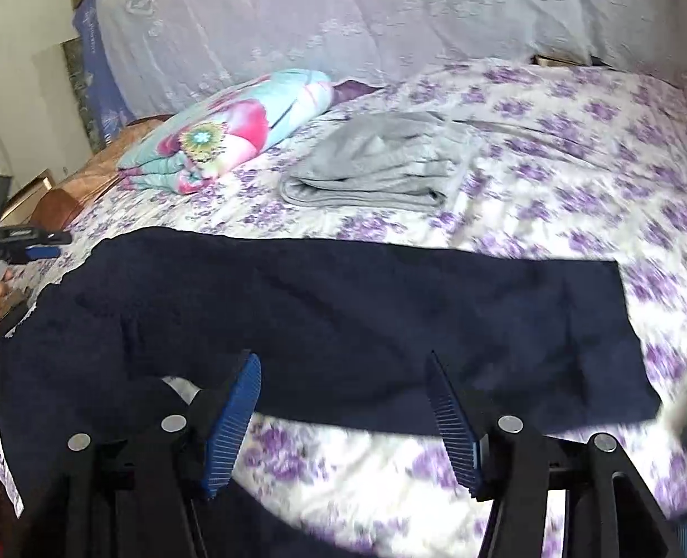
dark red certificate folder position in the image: no dark red certificate folder visible
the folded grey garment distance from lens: 397 millimeters
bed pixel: (620, 158)
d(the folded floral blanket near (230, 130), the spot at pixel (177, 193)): 156 millimeters
